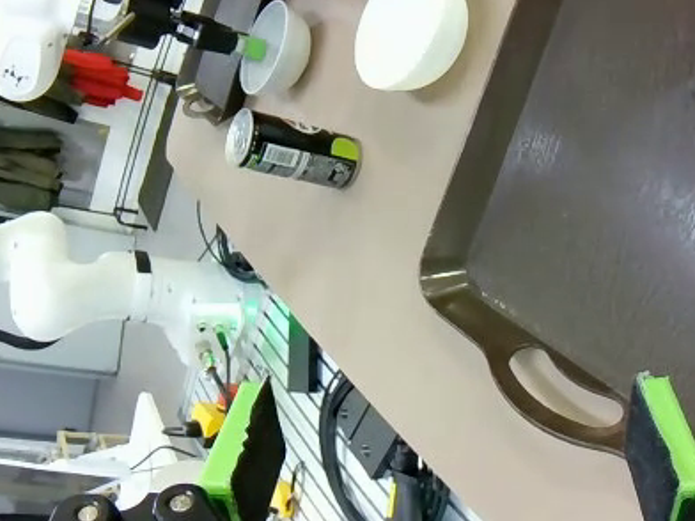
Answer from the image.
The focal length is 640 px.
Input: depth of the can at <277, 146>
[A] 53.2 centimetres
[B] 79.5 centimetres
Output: A
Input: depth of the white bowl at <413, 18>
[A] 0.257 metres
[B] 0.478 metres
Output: B
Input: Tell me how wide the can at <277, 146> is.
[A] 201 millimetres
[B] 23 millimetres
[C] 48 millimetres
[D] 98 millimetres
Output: C
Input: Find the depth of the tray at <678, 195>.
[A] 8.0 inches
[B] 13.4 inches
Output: B
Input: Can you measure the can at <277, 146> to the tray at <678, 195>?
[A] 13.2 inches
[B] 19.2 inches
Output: A
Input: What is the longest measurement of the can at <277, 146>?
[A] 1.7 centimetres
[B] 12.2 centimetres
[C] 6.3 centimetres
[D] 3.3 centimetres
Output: B
